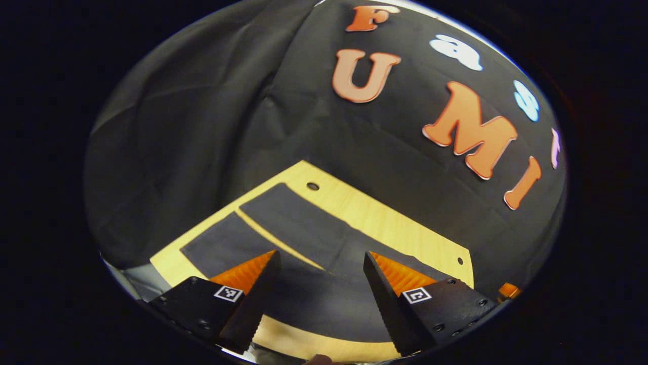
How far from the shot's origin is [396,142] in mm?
576

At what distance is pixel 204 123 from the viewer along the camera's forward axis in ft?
1.78

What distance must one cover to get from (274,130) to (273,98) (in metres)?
0.21

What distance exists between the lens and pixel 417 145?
537mm

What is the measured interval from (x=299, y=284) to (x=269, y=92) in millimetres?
955

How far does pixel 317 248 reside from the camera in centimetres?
43.7

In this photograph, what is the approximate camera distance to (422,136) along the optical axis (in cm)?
51.1

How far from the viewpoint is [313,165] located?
83.4 cm

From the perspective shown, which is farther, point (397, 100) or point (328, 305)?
point (397, 100)

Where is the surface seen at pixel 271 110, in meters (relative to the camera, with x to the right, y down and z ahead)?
(-0.278, -0.468, 0.752)

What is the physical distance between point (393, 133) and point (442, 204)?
43.0cm

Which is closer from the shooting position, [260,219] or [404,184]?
[260,219]

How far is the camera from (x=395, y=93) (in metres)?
0.48

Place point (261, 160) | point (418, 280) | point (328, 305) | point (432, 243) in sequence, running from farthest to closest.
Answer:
1. point (261, 160)
2. point (432, 243)
3. point (328, 305)
4. point (418, 280)

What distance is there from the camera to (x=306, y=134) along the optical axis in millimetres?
760

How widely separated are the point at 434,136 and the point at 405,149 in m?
0.14

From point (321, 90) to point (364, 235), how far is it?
0.71 metres

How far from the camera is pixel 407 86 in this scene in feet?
1.44

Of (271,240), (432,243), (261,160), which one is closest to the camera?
(271,240)

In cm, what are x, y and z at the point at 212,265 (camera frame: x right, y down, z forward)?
(-26.4, 21.3, 27.7)

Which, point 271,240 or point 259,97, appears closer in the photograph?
point 271,240

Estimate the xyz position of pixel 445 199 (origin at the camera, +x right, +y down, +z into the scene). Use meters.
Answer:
(0.555, 0.065, 0.580)

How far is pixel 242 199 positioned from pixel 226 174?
1.579 ft
